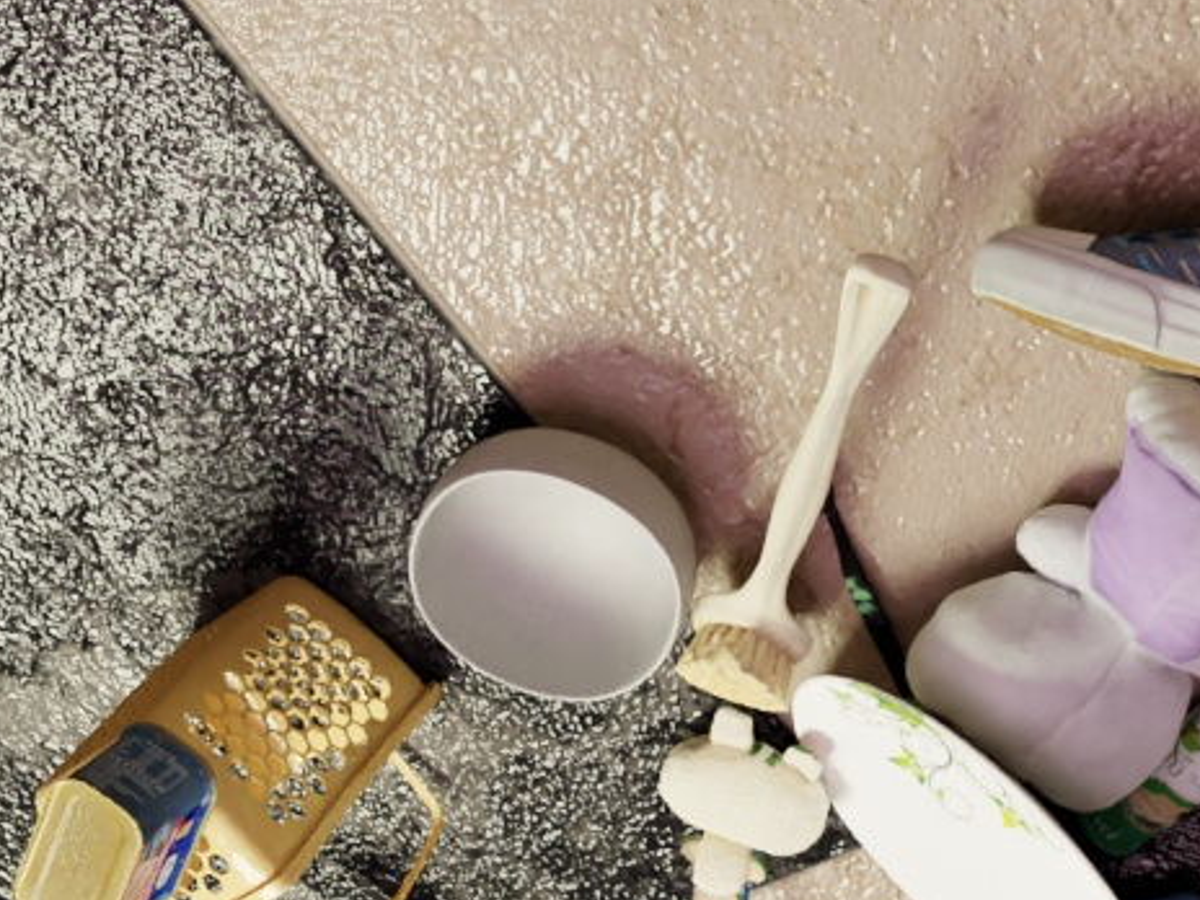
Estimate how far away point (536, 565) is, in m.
1.079
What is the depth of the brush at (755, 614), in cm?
103.8
